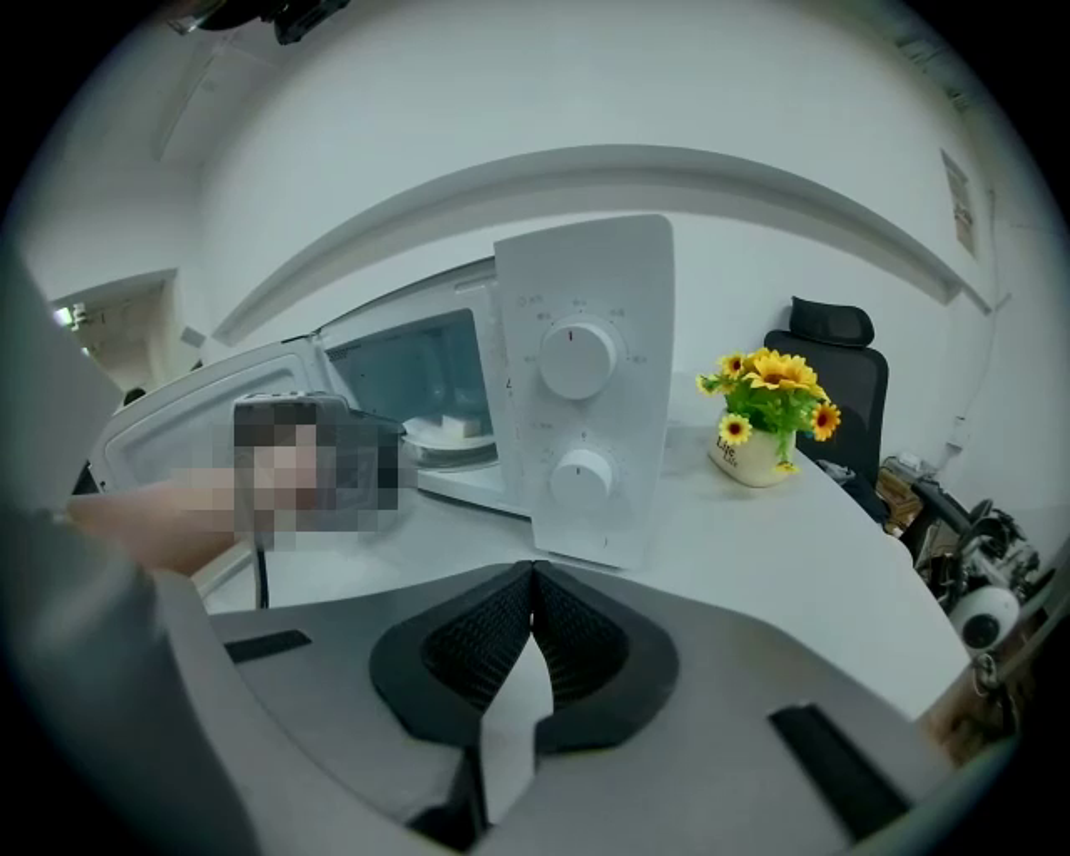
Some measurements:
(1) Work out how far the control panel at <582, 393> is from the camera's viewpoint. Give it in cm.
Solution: Approximately 12.3 cm.
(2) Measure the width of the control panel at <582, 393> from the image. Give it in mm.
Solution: Around 91 mm, I'd say.
